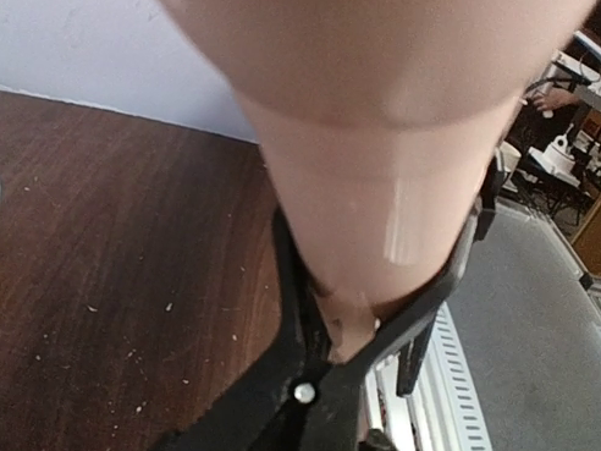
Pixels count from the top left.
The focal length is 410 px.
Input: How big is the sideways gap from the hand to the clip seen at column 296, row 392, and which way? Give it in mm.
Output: right: 5
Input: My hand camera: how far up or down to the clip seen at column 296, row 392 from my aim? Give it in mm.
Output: up: 17
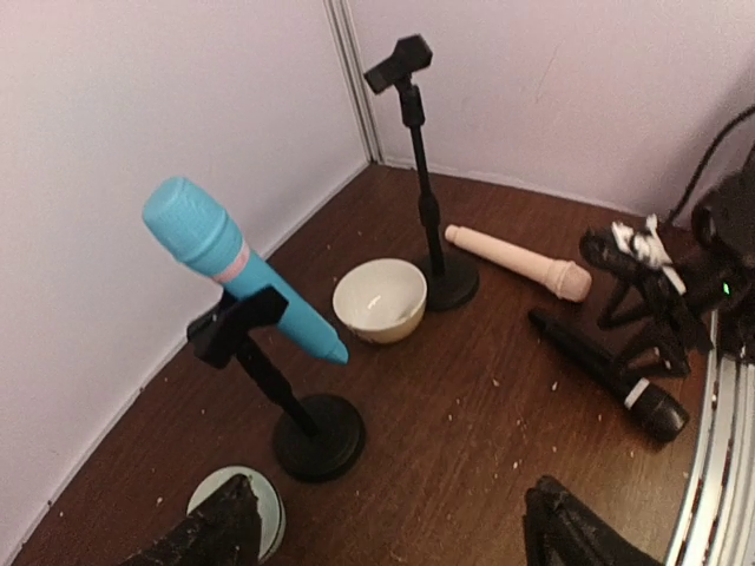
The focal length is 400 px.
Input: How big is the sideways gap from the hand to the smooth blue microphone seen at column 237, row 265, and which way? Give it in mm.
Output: left: 99
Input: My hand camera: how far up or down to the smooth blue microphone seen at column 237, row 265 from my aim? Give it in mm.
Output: up: 4
